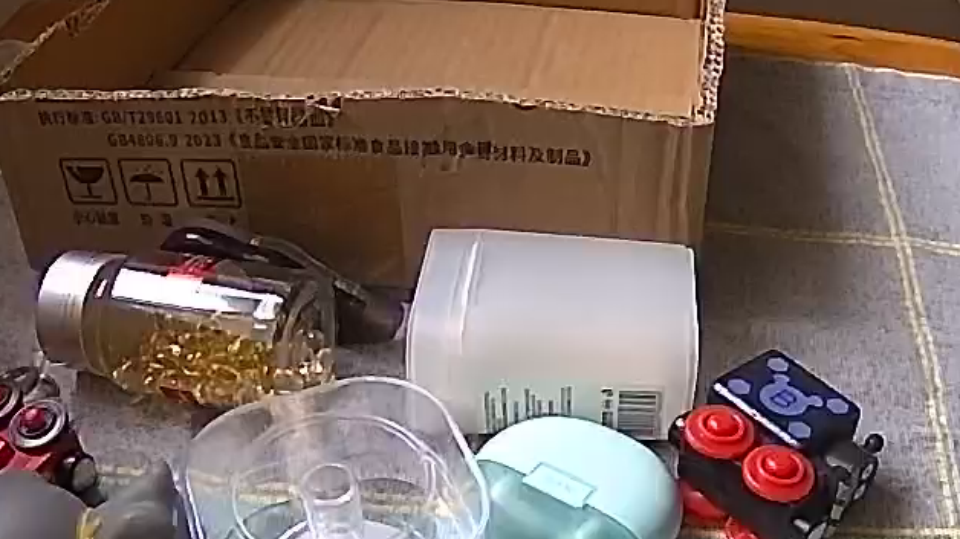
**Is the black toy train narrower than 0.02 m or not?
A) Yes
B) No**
B)

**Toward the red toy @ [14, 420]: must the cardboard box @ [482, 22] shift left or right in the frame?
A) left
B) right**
A)

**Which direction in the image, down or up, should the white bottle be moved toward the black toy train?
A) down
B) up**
A)

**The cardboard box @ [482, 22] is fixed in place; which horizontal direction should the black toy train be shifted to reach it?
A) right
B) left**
B)

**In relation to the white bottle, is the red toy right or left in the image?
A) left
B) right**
A)

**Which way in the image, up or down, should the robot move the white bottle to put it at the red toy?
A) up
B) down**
B)

